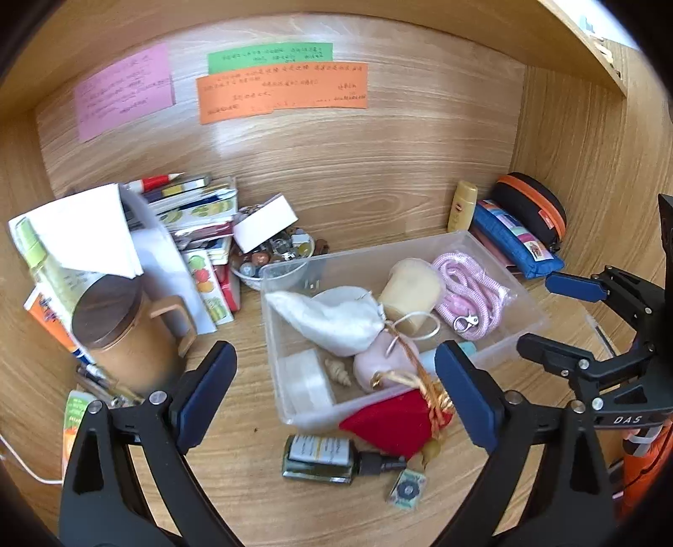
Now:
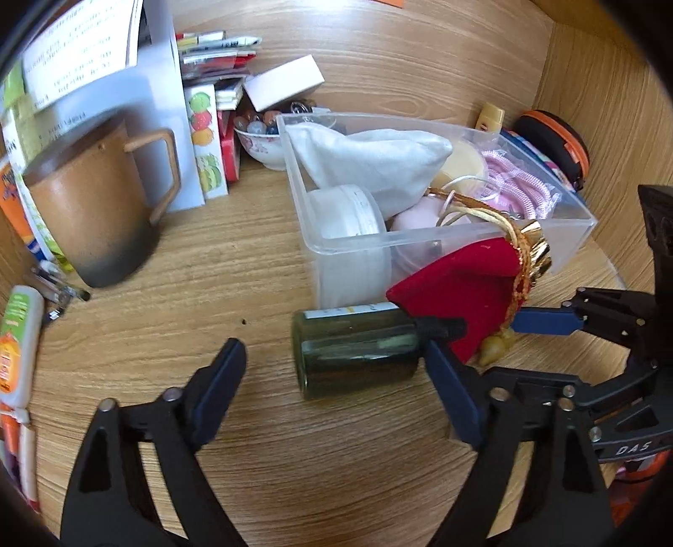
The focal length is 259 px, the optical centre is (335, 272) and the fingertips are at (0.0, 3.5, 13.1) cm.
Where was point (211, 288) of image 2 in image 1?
[231, 406]
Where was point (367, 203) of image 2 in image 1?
[324, 372]
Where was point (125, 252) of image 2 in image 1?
[165, 381]
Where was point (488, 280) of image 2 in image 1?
[408, 414]
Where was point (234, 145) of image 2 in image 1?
[231, 286]
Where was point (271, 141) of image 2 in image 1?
[260, 281]
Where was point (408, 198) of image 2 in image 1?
[359, 349]
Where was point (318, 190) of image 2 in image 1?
[288, 357]
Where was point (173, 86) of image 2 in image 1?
[173, 257]
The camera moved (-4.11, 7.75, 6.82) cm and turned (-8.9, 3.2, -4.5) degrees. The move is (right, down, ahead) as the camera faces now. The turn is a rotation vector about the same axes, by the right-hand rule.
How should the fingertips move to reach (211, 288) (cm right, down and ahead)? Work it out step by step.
Same point in image 1: (231, 406)
Lens distortion: too large to triangulate
Estimated depth ≈ 15.7 cm
Right of the camera ≈ -8.2 cm
Down from the camera ≈ 1.0 cm
Offset = (right, down, depth) - fingertips = (-8.2, 1.0, 15.7) - (0.0, 3.5, 13.1) = (-8.2, -2.5, 2.6) cm
Between the fingers? no
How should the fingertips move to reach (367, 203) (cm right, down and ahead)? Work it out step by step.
Same point in image 1: (324, 372)
Lens distortion: too large to triangulate
Estimated depth ≈ 11.8 cm
Right of the camera = (x - centre x) × depth / focal length = (367 - 335) × 11.8 / 259 = 1.5 cm
Down from the camera = (y - centre y) × depth / focal length = (203 - 272) × 11.8 / 259 = -3.1 cm
Offset = (right, down, depth) - fingertips = (1.5, -3.1, 11.8) - (0.0, 3.5, 13.1) = (1.5, -6.6, -1.3) cm
Between the fingers? no
